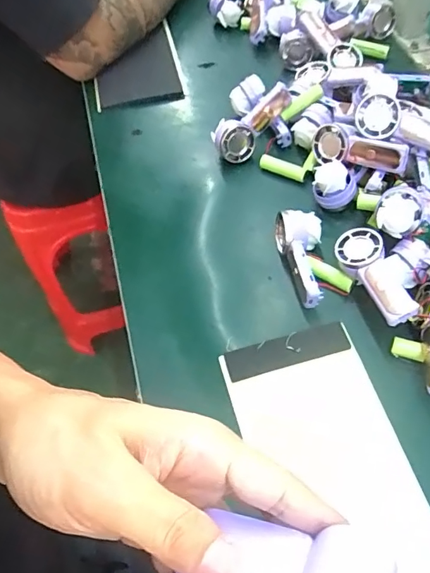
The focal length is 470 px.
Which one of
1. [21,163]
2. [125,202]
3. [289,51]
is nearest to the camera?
[125,202]

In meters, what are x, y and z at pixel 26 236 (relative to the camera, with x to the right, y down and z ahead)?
(-0.378, -0.099, 1.003)

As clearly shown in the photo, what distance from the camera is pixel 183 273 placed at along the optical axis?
0.447 m

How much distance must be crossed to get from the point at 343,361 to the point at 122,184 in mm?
306

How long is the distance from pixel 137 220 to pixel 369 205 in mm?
228

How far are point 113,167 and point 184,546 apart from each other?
1.446 ft

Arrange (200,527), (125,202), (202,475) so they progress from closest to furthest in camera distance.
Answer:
1. (200,527)
2. (202,475)
3. (125,202)

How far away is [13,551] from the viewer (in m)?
0.331

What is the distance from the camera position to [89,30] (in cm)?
58.3

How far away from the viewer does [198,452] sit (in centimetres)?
20.1

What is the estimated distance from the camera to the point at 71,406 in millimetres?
208

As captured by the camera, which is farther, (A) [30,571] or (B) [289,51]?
(B) [289,51]

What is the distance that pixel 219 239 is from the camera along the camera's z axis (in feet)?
1.540

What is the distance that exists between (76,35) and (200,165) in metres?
0.222

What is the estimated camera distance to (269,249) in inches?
17.50

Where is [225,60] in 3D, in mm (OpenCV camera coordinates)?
(17, -305, 657)

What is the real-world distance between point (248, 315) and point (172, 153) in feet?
0.767

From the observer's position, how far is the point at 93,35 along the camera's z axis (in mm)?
590

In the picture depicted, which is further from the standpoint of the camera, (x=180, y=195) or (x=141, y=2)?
(x=141, y=2)

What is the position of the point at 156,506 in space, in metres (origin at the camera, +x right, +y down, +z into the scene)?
(-0.022, 0.085, 0.181)

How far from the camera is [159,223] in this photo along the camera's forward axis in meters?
0.485

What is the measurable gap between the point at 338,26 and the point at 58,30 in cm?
32.9

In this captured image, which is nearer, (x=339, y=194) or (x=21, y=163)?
(x=339, y=194)
